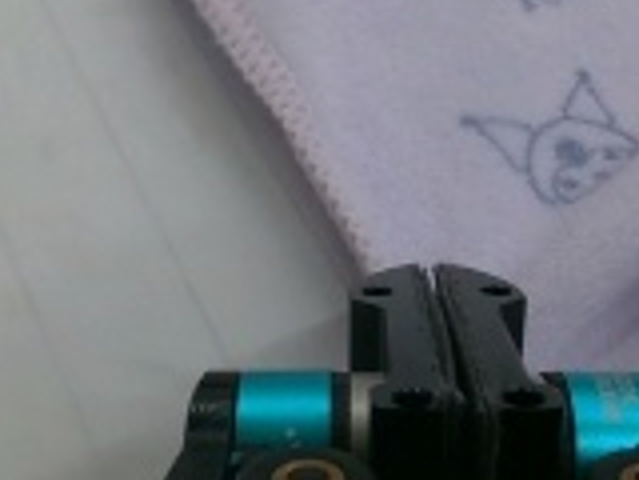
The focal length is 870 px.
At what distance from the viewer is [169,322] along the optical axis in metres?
0.12

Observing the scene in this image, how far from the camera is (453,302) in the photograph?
3.66 inches

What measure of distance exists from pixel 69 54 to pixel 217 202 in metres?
0.04

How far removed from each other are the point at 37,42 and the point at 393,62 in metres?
0.06

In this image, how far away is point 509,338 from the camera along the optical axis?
84 millimetres

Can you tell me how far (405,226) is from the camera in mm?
114

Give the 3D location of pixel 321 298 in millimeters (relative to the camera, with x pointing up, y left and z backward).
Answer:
(-8, 0, -121)

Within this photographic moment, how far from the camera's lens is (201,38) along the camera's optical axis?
0.14 meters

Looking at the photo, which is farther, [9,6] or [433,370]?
[9,6]

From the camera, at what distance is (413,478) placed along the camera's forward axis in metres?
0.08

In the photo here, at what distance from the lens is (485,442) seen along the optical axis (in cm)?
7.4

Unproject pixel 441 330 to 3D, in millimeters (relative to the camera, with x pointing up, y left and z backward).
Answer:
(-9, -13, -90)

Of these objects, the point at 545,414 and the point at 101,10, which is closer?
the point at 545,414

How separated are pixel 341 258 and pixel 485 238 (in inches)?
0.77

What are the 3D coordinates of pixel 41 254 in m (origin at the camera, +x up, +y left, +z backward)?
(-0.002, 0.037, -0.118)

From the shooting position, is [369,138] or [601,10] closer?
[369,138]

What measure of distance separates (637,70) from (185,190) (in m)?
0.08

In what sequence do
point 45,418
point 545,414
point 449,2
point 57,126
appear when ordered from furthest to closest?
1. point 449,2
2. point 57,126
3. point 45,418
4. point 545,414

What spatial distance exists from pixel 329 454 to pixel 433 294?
0.099 ft

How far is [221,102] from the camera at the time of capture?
135 millimetres

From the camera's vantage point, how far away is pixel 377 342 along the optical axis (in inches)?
3.61

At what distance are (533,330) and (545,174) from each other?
3.0 cm

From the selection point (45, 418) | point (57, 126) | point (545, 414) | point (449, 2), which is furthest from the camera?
point (449, 2)
